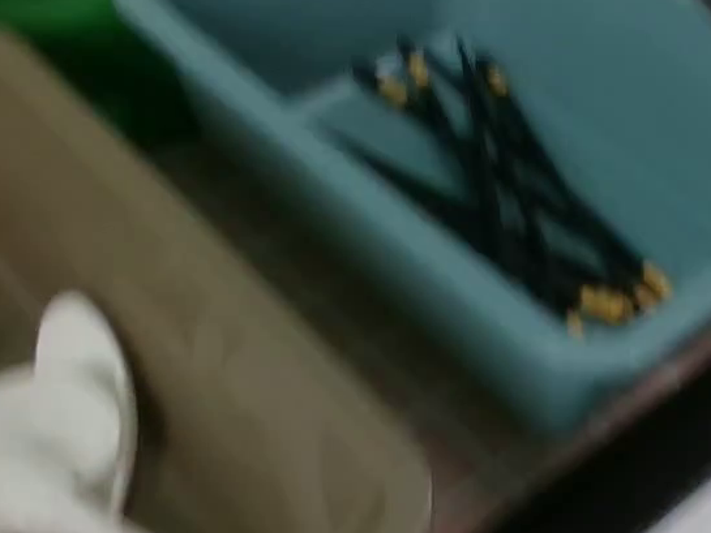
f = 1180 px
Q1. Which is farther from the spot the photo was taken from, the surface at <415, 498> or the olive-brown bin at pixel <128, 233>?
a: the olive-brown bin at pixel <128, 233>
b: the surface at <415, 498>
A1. a

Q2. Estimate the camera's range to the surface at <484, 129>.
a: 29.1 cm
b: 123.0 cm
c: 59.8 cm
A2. c

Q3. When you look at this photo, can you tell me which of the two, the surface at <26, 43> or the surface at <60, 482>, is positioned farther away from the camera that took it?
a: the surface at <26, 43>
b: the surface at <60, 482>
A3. a

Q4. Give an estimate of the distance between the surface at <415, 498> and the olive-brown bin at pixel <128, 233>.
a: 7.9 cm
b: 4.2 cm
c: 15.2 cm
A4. c

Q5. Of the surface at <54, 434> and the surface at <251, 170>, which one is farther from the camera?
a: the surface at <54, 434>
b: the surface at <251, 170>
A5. b

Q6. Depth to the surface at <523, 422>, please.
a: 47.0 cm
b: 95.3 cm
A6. a

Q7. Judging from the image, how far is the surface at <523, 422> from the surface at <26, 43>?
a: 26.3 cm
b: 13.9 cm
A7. a

